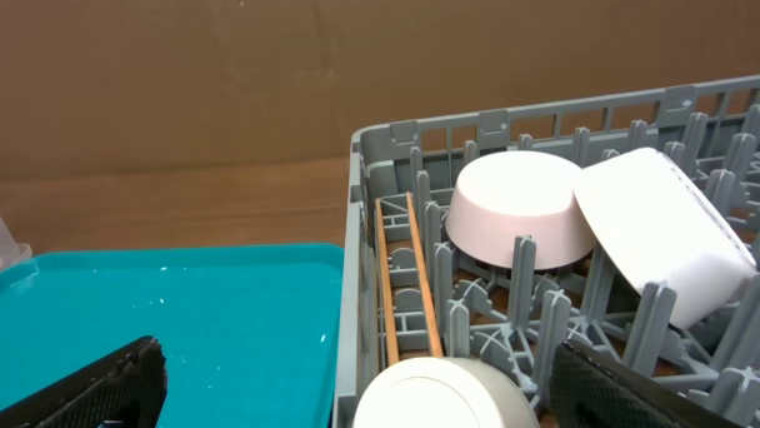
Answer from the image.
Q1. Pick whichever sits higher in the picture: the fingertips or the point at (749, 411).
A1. In the picture, the fingertips appear higher than the point at (749, 411).

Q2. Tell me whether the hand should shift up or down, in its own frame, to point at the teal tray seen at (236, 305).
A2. In gripper coordinates, the vertical direction toward the teal tray seen at (236, 305) is down.

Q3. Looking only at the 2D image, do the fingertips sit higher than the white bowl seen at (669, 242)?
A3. No.

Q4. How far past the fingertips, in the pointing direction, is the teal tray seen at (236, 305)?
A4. It's 228 millimeters.

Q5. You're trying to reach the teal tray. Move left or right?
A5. Easy: left.

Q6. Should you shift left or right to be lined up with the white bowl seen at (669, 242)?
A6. That's right.

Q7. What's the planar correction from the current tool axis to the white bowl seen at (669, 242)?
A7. Shift 167 millimeters to the right and 33 millimeters down.

